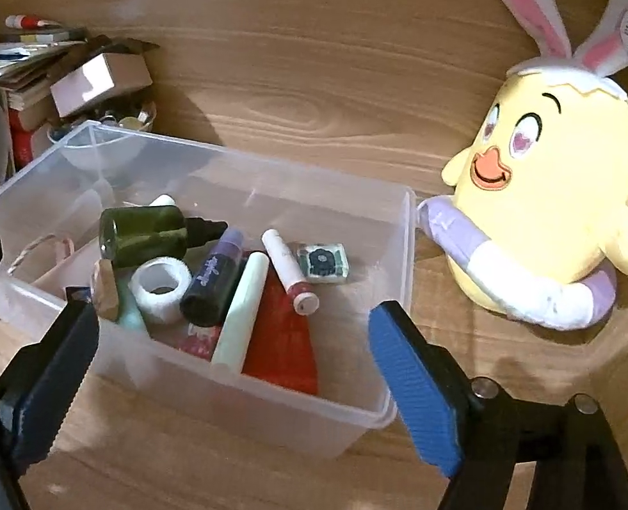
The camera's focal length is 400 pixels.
Q: How far from the camera would you say the spot at pixel (324, 11) is (centimetres)? A rough figure will do.
A: 28 cm
Q: What distance separates the spot at pixel (314, 241) from the camera (centimetres)? A rough figure will do.
A: 30 cm
Q: So how much further back is the spot at pixel (291, 93) than the spot at pixel (150, 385), then (centimetres)? A rough figure will do.
A: 15 cm
Q: Let me know the depth of the spot at pixel (77, 506). Measure in centimetres. A rough figure will do.
A: 15 cm
